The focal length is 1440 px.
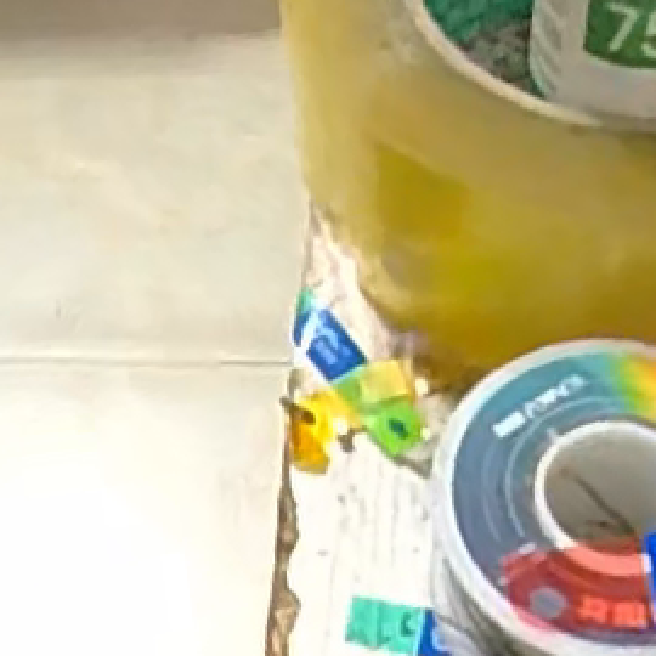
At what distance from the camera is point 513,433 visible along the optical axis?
0.216 m

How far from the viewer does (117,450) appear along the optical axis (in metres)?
1.135

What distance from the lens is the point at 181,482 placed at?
3.639 ft

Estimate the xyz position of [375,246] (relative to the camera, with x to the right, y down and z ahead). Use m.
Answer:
(0.009, -0.015, 0.270)

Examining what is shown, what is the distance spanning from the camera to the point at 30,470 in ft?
3.703

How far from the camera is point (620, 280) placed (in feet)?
0.807

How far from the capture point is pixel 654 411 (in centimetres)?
21.6

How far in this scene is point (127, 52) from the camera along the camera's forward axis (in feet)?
4.589

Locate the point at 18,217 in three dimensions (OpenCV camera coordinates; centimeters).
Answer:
(-26.2, -9.3, 123.7)

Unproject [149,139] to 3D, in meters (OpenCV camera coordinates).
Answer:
(-0.154, -0.163, 1.267)

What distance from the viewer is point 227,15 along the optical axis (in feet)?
4.772

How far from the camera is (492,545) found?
0.666 ft
